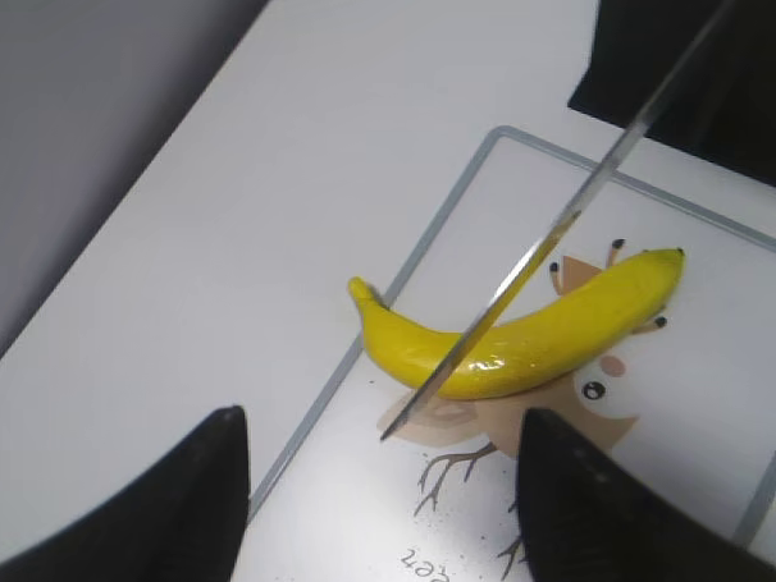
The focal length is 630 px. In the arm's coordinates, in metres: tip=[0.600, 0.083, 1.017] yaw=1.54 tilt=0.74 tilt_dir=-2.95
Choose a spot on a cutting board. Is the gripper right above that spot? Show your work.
Cutting board: pixel (350, 536)
Spot straight below the gripper: (459, 504)
Gap right in the image ≈ -0.059 m
Gap up in the image ≈ -0.018 m
Image right, in the arm's axes = (cos(yaw), sin(yaw)) = (cos(1.54), sin(1.54)) = (0.031, 1.000)
Image up, in the arm's axes = (-sin(yaw), cos(yaw)) = (-1.000, 0.031)
Move = gap right × image right + gap up × image up = -0.059 × (0.031, 1.000) + (-0.018) × (-1.000, 0.031) = (0.016, -0.060) m
New position = tip + move = (0.600, 0.083) + (0.016, -0.060) = (0.616, 0.023) m
Distance to move = √(0.016² + (-0.060)²) = 0.062 m
Lined up (within 0.02 m)? 0.062 ≥ 0.02, so no
